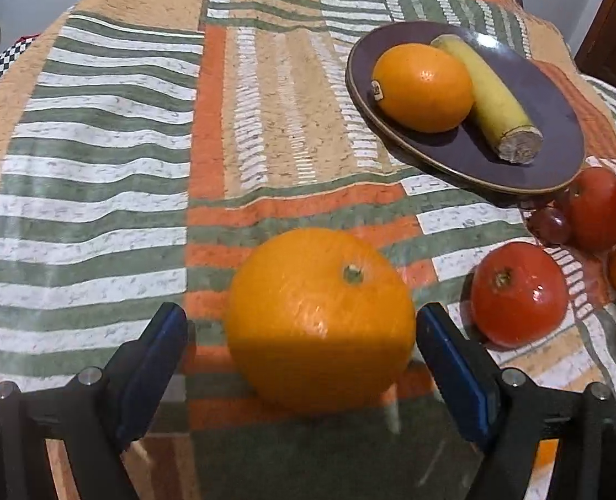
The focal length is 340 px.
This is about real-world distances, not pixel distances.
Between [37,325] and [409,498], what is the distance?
0.18 meters

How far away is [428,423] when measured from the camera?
0.11 meters

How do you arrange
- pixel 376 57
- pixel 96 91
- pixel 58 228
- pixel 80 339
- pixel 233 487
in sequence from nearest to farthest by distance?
1. pixel 233 487
2. pixel 80 339
3. pixel 58 228
4. pixel 96 91
5. pixel 376 57

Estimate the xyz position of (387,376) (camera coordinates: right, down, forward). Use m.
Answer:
(0.026, 0.041, 0.103)

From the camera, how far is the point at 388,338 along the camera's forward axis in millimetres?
100

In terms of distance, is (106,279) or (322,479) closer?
(322,479)

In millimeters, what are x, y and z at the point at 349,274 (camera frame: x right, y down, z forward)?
(13, 7, 103)

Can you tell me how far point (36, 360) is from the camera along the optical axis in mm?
121

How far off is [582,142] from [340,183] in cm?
19.3

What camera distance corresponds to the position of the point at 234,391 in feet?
0.39

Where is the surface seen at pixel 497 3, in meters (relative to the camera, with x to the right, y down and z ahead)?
(0.263, -0.327, 0.316)

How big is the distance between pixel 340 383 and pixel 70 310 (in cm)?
12.9

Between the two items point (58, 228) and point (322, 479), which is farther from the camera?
point (58, 228)

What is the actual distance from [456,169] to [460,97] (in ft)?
0.14

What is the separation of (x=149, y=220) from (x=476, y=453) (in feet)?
0.59

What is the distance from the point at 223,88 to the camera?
0.703ft

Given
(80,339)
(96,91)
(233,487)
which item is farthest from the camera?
(96,91)

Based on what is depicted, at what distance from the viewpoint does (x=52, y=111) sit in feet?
0.50

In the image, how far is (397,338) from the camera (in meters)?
0.10

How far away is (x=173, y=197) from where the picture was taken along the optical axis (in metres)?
0.17

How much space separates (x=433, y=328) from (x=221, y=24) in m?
0.29

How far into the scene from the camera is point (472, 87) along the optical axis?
0.573ft

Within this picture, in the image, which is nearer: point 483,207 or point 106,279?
point 106,279
